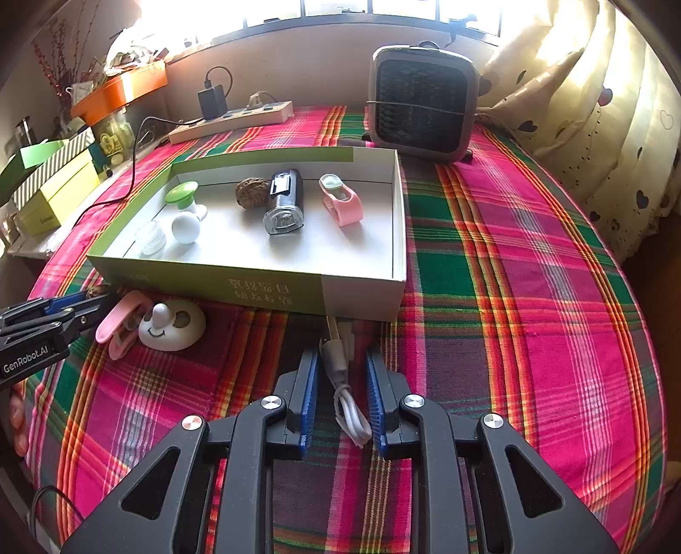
1. What's the distance between the spot at pixel 523,294 and the spot at pixel 505,197?
[A] 25.6 cm [B] 13.1 cm
[B]
2. How far is the spot at pixel 471,340 from where the picture was taken?
[A] 3.8 cm [B] 24.3 cm [C] 13.1 cm [D] 7.0 cm
[C]
3. What depth would a depth sensor at the camera report for the spot at pixel 519,286?
[A] 9.0 cm [B] 15.1 cm
[B]
4. What's the distance between the spot at pixel 230,428 and the spot at pixel 488,399?
[A] 11.9 cm [B] 5.9 cm
[A]
